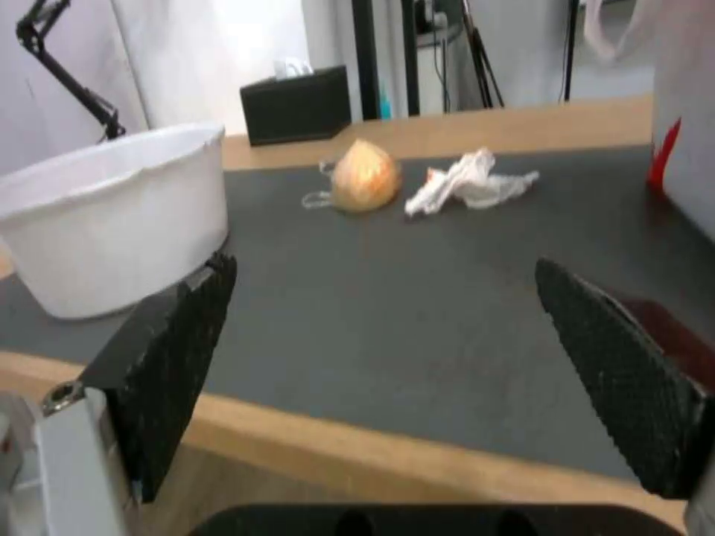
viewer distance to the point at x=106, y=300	33.7 centimeters
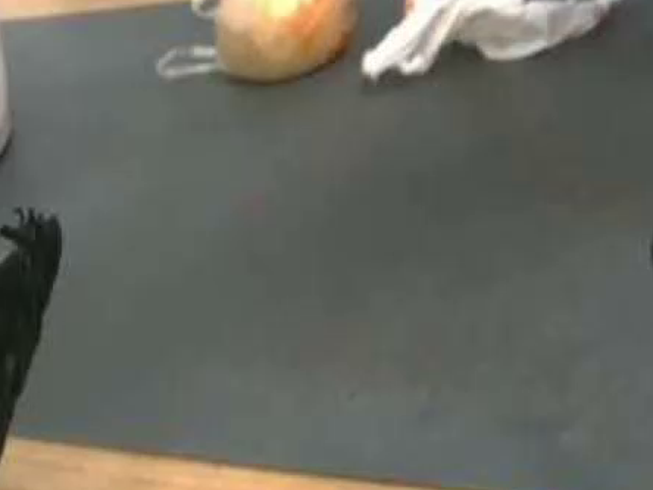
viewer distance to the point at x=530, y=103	34.7 centimeters
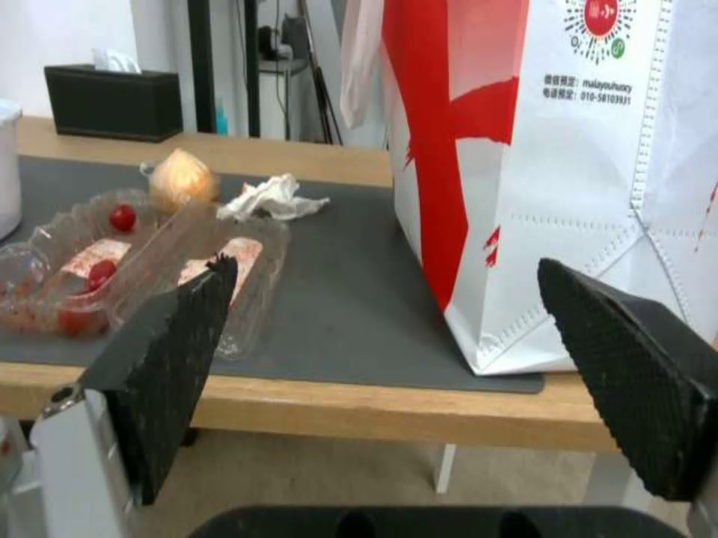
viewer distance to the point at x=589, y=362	9.8 centimeters
